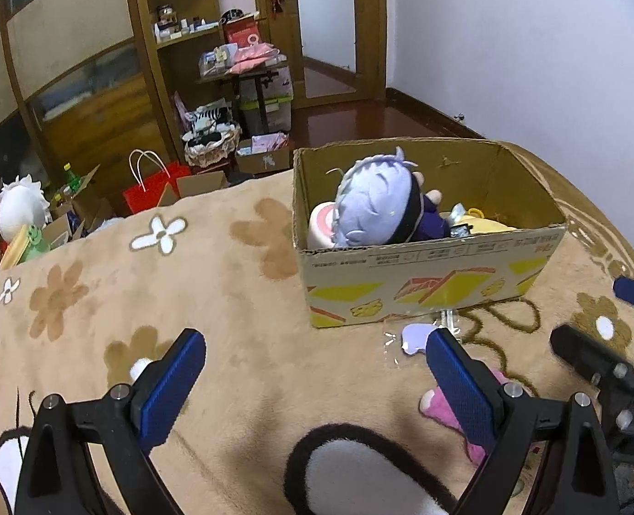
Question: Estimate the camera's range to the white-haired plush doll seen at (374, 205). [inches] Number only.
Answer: 6.6

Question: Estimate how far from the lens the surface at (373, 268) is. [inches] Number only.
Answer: 7.6

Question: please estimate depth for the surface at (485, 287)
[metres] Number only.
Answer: 0.227

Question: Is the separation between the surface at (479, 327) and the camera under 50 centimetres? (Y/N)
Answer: Y

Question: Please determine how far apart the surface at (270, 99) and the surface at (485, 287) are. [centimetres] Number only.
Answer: 142.7

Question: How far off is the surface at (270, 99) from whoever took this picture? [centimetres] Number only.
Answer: 129.8

